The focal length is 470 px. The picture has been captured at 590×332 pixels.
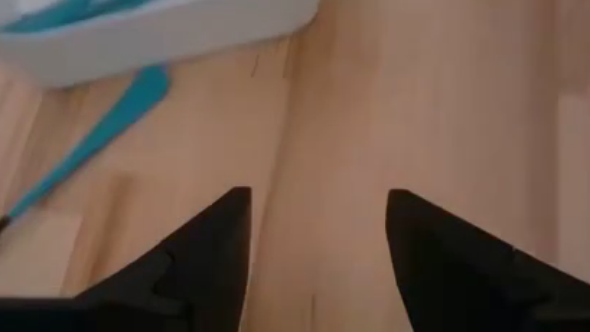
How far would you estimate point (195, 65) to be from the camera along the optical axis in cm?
25.8

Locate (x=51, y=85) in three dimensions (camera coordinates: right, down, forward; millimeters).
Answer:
(-136, -45, 253)

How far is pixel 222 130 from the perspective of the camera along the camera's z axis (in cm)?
24.7

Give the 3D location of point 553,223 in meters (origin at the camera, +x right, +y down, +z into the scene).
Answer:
(0.122, 0.027, 0.224)

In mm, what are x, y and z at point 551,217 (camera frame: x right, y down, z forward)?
(122, 24, 225)

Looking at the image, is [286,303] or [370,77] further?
[370,77]

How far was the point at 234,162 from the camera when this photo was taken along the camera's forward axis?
0.242m

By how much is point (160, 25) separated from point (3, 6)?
0.375 feet

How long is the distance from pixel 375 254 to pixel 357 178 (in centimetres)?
3.8

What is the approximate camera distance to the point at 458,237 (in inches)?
3.20

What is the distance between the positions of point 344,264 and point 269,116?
8.5 cm

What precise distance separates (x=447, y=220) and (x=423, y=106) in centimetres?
16.5

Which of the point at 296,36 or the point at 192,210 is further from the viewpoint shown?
the point at 296,36

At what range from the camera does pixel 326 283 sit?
0.732 feet

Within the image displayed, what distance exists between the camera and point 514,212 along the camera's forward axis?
0.226 m

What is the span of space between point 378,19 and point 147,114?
138mm

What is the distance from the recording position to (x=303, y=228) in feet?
0.756

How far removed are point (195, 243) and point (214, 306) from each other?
0.011 m

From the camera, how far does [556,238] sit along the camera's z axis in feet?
0.730

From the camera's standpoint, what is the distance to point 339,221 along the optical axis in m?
0.230
